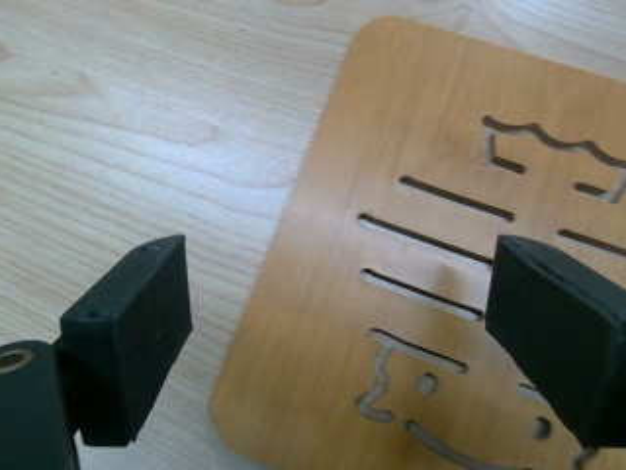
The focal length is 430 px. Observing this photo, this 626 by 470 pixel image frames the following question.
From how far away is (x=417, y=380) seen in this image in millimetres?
117

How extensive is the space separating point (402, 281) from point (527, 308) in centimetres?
4.6

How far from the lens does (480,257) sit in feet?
0.407

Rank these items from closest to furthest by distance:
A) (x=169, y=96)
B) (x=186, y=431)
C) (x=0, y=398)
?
(x=0, y=398) → (x=186, y=431) → (x=169, y=96)

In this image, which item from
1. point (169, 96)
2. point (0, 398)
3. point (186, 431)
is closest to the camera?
point (0, 398)

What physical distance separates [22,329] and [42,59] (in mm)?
92

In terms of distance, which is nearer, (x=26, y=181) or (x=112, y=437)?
(x=112, y=437)

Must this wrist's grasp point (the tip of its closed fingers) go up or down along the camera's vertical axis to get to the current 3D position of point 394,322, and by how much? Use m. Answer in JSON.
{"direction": "down", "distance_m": 0.018}

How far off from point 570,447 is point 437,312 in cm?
4.8

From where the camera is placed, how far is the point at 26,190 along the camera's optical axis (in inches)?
5.33

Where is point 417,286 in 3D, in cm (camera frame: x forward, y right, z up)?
(12.3, 3.0, -1.5)

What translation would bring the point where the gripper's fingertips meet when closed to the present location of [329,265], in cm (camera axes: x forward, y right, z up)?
(1.4, -0.2, -0.2)

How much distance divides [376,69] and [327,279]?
6.9cm

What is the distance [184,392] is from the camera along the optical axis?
0.399 feet

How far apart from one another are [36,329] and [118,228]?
39 mm

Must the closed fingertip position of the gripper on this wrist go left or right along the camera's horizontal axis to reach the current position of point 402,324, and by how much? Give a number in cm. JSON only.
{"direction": "right", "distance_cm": 1.9}

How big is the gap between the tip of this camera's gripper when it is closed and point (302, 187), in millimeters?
30

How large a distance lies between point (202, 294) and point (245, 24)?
0.300 feet

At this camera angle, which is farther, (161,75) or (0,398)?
(161,75)

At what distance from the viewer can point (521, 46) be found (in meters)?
0.138

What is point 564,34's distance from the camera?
138mm

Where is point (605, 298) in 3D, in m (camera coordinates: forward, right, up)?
(0.066, 0.045, -0.010)

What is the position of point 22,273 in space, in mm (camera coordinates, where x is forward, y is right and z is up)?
(130, -91, -12)

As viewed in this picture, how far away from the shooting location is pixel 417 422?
11.5cm

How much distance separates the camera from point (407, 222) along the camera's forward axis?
0.128 m

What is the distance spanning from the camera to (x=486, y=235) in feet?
0.412

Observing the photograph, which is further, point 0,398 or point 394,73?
point 394,73
